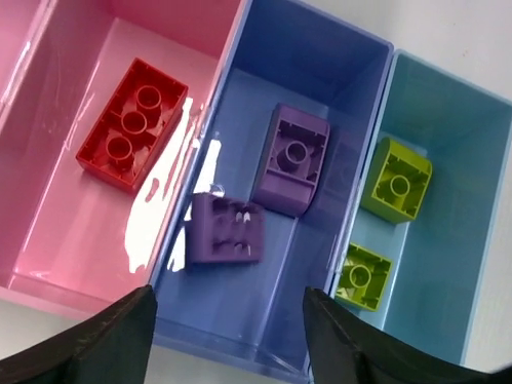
From the camera's view, which side of the gripper, left or right, is the same side the green lego at (400, 174) is on? -> Right.
Exchanging the purple lego at (298, 136) with the green lego at (400, 174), does the green lego at (400, 174) travel toward the image's left or right side? -> Left.
